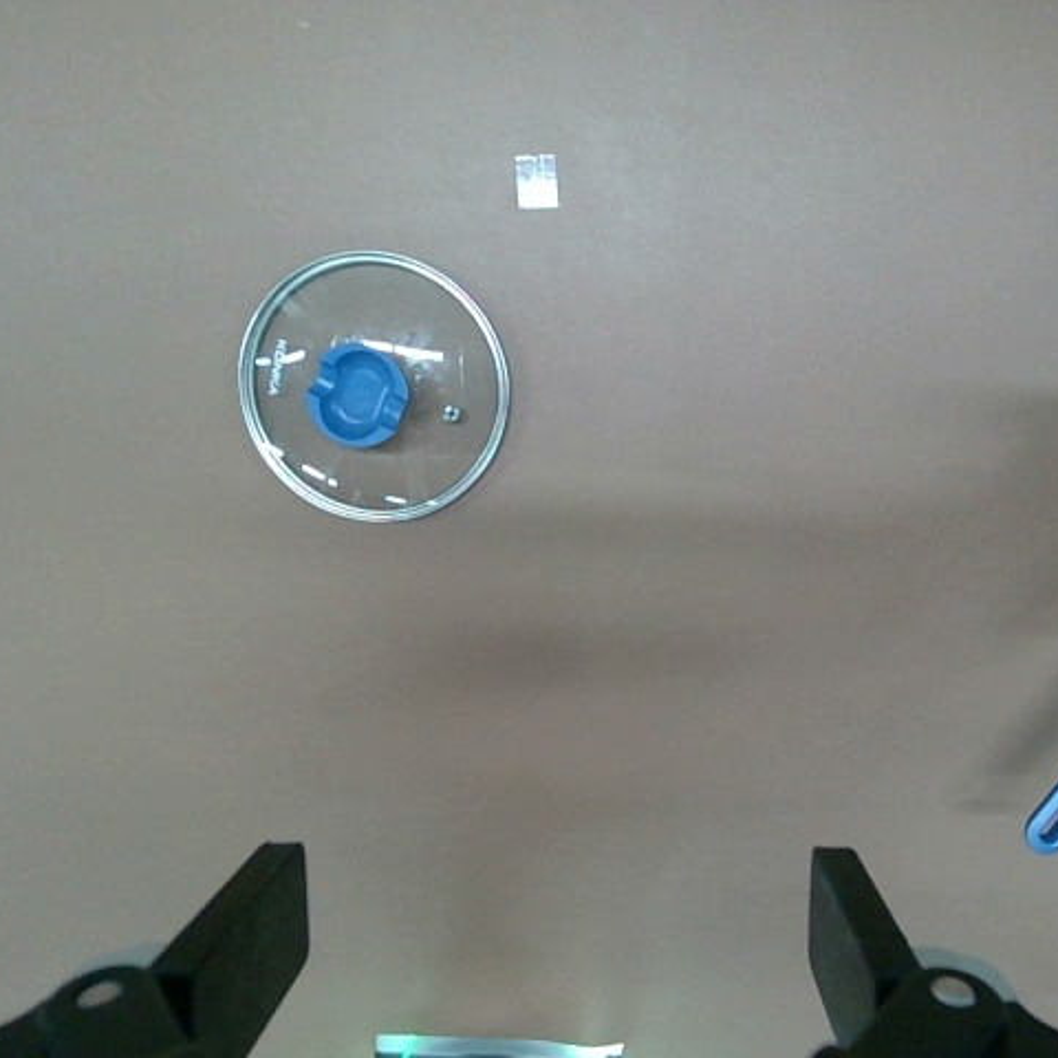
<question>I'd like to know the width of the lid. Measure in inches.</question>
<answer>6.7in</answer>
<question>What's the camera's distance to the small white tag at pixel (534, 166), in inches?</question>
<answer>20.4in</answer>
